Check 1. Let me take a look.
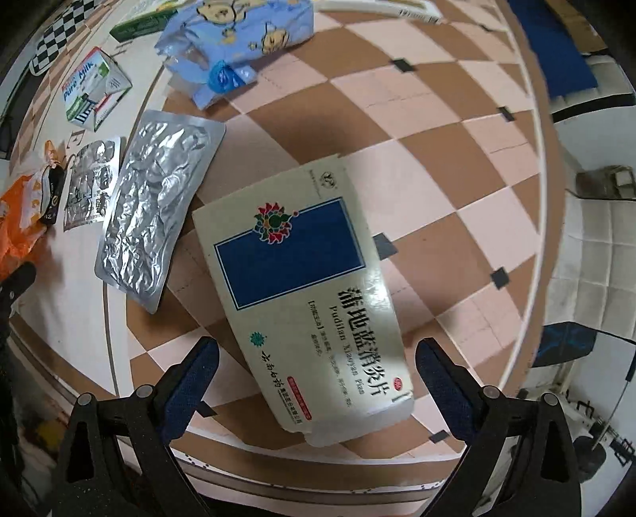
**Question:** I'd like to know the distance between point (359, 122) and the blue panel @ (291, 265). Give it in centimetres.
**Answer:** 7.8 cm.

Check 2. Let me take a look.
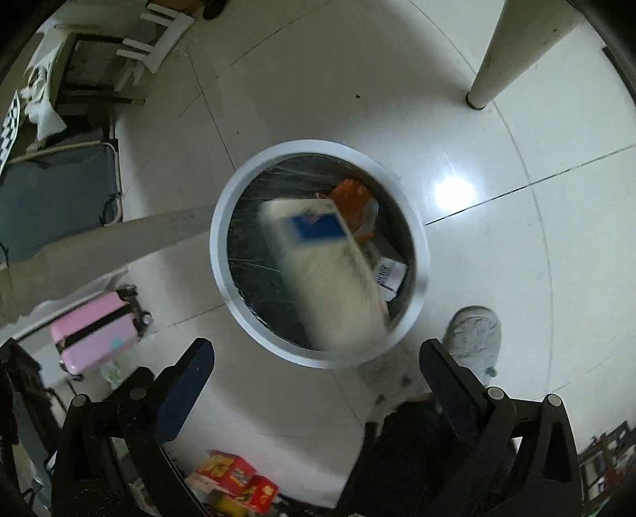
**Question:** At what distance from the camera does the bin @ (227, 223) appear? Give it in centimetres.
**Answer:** 26.7 cm.

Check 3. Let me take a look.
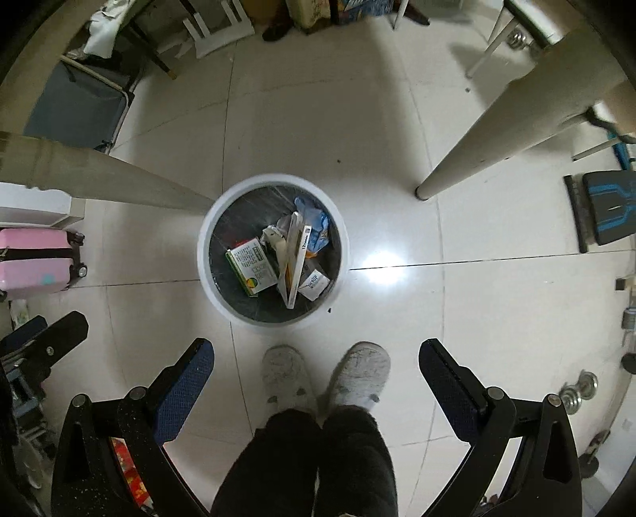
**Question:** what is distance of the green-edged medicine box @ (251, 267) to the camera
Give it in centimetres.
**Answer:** 43.0 cm.

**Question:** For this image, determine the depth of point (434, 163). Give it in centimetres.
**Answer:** 55.2 cm.

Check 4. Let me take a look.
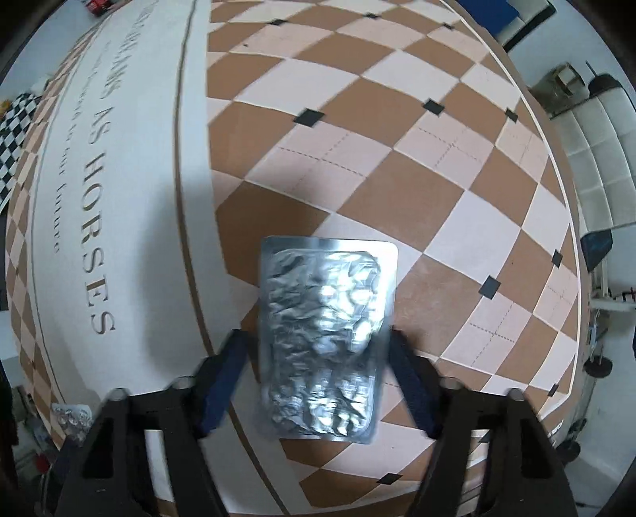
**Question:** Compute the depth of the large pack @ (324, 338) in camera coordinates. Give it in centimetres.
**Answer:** 10.9 cm.

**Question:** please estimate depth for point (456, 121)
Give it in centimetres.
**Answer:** 11.1 cm.

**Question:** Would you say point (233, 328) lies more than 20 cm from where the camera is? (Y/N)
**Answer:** N.

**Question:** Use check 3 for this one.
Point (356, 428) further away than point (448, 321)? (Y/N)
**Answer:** N.

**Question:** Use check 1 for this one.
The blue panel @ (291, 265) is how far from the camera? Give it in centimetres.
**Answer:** 9.5 cm.

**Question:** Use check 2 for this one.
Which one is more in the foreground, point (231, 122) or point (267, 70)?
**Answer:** Point (267, 70).

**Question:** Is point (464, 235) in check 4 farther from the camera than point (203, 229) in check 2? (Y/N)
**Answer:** N.

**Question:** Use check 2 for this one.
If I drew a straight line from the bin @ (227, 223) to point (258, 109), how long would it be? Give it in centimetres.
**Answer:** 32.4 cm.

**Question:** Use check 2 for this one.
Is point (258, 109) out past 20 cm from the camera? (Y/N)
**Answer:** Y.

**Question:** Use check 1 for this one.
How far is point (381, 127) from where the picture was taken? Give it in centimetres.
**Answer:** 10.4 cm.

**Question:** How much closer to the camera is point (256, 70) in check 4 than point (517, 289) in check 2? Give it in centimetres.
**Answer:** 23.3 cm.

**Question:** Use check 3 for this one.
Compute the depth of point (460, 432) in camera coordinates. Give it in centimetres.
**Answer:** 6.7 cm.

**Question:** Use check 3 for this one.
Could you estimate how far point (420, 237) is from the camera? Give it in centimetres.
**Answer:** 57.3 cm.

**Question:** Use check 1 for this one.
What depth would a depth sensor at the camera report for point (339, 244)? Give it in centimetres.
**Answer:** 9.5 cm.

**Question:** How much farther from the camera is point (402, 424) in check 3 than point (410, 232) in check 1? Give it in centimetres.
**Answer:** 49.0 cm.

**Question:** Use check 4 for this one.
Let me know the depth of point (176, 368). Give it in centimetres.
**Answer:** 11.2 cm.

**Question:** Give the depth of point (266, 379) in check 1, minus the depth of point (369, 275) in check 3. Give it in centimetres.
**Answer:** -49.2 cm.

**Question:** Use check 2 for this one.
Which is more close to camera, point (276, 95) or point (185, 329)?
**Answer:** Point (276, 95).

